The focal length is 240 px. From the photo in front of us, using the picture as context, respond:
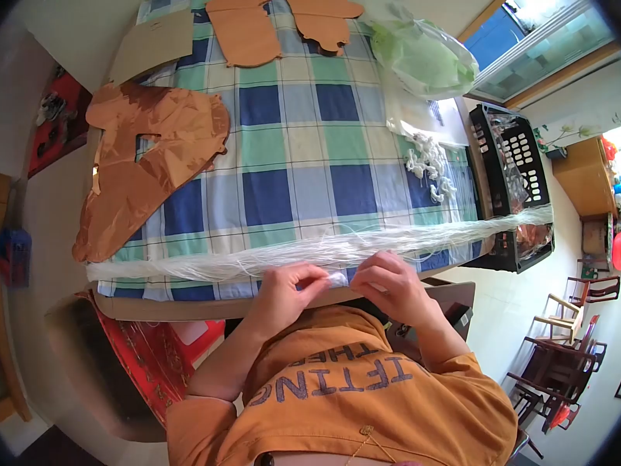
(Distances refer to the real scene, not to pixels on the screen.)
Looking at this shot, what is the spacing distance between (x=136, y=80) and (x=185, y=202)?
0.343 m

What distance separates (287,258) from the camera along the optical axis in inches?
14.50

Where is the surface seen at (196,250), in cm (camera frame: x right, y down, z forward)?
(-18.3, 2.8, 35.3)

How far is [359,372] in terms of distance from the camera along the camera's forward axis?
0.849 feet

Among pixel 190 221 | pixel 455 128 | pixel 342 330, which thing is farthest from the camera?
pixel 455 128

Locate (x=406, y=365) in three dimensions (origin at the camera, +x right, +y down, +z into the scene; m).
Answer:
(0.126, 0.172, 0.258)

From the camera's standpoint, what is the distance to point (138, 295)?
0.330 metres

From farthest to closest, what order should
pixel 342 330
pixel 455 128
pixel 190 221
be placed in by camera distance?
pixel 455 128 > pixel 342 330 > pixel 190 221

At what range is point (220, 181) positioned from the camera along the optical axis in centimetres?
36.6

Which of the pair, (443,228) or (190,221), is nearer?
(190,221)

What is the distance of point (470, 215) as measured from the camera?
0.451m

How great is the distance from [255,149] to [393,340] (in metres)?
0.750

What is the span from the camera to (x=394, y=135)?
428mm

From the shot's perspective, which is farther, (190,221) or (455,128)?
(455,128)

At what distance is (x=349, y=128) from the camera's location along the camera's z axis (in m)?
0.409

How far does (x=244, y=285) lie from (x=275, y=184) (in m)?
0.172

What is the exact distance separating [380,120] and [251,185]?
27.9 cm

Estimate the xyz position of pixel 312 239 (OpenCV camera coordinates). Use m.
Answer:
(0.003, 0.011, 0.384)

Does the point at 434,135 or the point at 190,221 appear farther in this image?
the point at 434,135

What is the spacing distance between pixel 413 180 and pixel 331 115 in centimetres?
19.9

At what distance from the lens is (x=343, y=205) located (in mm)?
400

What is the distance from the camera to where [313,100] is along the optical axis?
403 mm

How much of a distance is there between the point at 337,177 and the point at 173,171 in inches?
11.15
